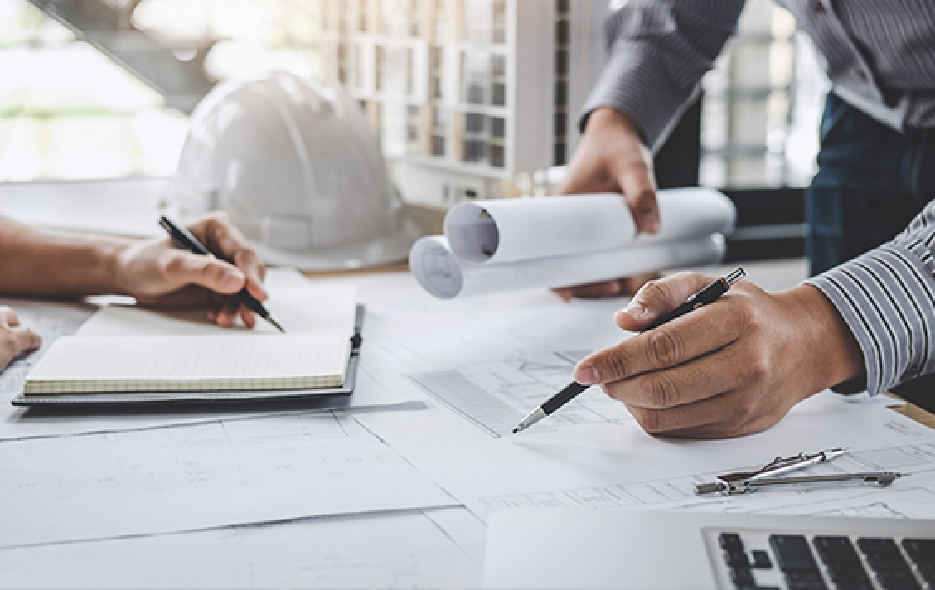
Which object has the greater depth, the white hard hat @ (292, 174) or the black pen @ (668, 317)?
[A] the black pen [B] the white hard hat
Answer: [B]
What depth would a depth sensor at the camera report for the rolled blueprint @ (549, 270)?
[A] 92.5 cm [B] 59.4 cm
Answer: [A]
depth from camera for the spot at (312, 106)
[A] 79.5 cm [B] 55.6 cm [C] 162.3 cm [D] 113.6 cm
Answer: [D]
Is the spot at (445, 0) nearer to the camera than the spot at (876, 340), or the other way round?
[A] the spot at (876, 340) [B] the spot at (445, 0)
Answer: [A]
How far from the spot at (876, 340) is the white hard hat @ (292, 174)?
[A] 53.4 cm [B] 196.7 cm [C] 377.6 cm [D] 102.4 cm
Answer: [A]
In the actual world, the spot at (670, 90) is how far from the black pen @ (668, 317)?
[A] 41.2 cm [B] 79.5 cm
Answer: [A]
